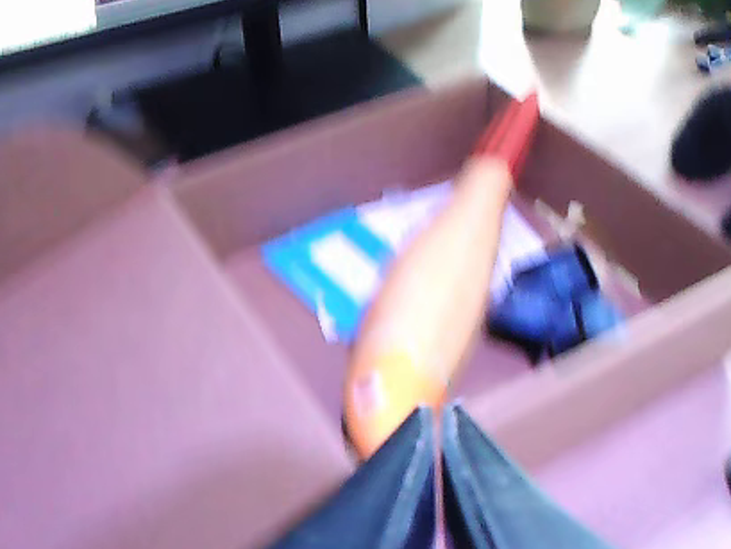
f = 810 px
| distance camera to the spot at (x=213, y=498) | 0.290 m |
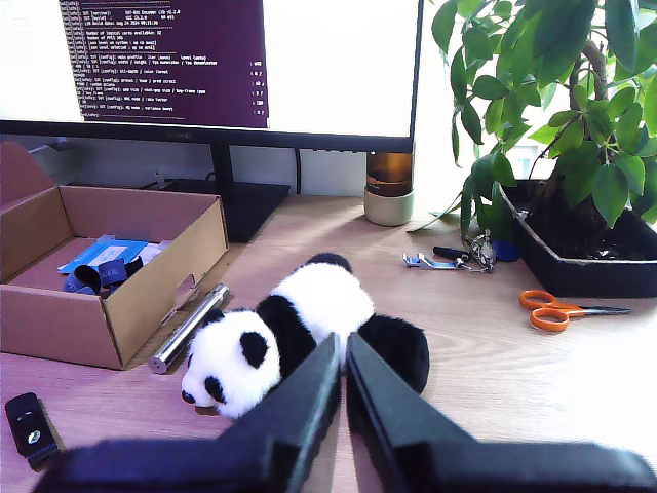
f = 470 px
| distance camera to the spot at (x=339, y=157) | 0.688 m |
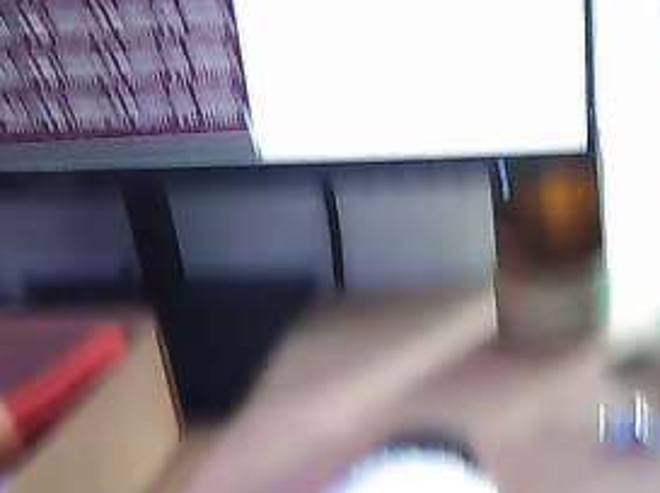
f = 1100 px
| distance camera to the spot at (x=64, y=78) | 0.564 m |
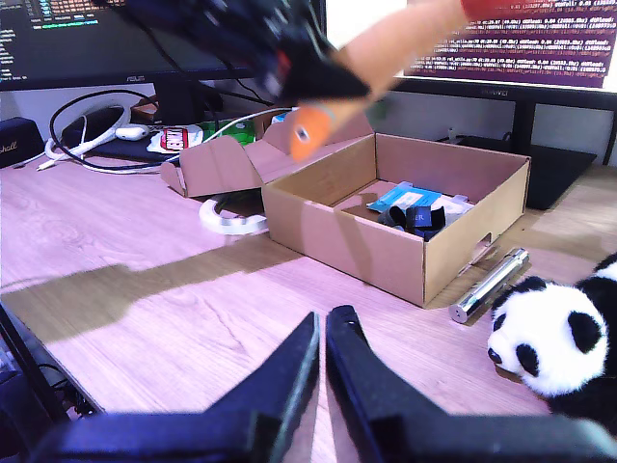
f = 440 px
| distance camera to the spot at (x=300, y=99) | 0.371 m |
